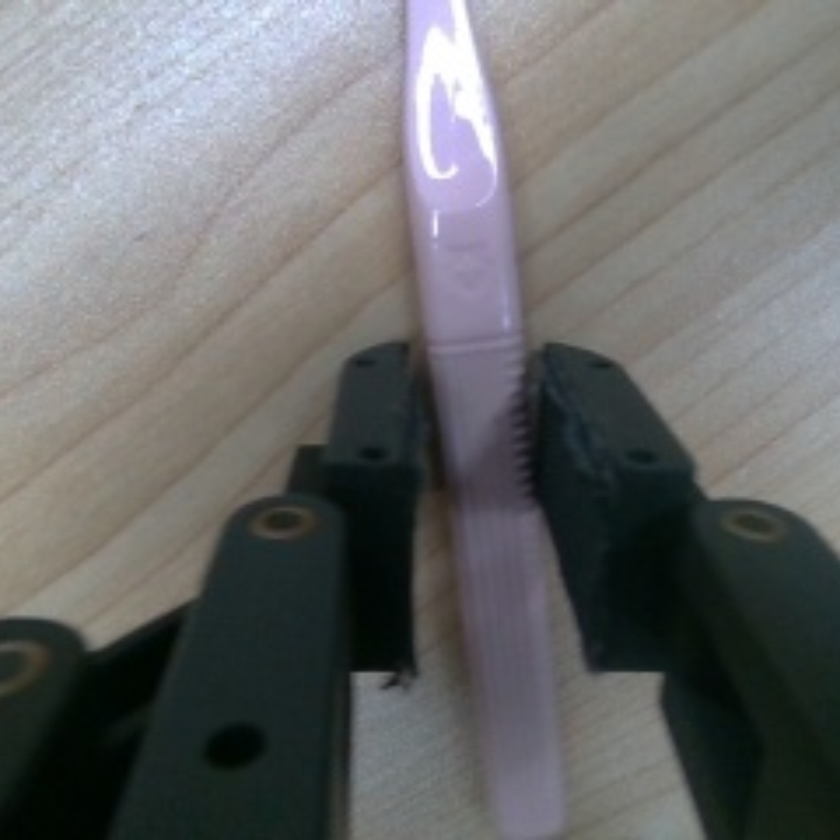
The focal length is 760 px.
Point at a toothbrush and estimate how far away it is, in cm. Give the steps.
Location: (456, 148)
Edges: (441, 423), (525, 413)
Size in pixels = √((525 - 441)² + (423 - 413)²) = 85 px
Actual size ≈ 1.0 cm
Depth = focal length × actual size / size in pixels = 760 × 1.0 / 85 = 8.9 cm
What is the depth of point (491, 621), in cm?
10.2
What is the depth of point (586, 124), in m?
0.098
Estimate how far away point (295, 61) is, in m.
0.093
